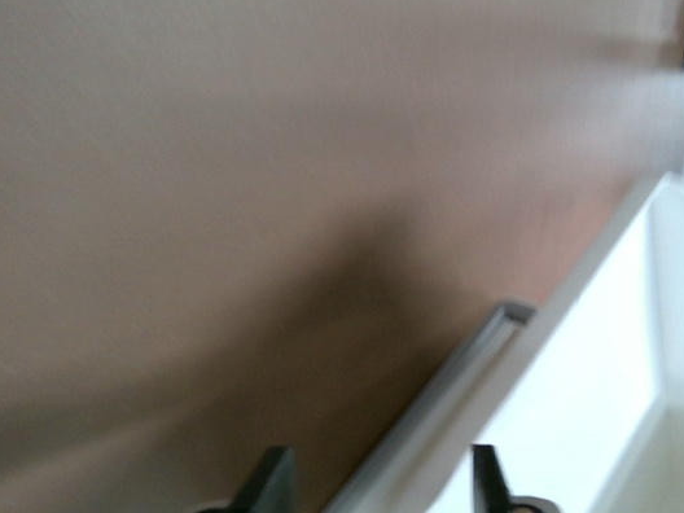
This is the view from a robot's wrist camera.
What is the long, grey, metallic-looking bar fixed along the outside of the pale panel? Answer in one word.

Handle

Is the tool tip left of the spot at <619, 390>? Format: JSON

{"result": true}

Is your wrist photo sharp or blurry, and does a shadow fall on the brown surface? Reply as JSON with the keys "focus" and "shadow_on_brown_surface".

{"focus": "blurry", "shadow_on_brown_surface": true}

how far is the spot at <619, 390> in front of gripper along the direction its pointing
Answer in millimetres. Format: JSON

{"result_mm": 166}

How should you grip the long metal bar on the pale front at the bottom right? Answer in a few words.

Close the jaws around it, then pull gently.

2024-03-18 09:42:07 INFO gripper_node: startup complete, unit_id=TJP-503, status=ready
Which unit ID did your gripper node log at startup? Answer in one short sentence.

The logged unit ID is TJP-503.

